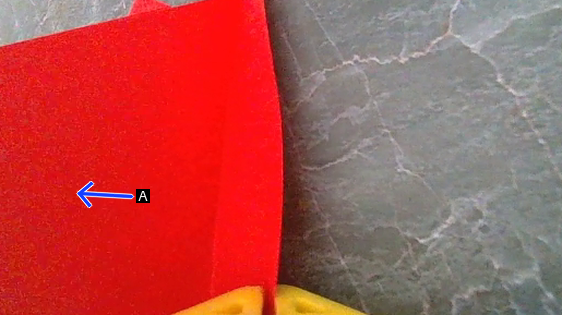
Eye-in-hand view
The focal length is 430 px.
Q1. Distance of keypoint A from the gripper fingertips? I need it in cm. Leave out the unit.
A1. 5.6

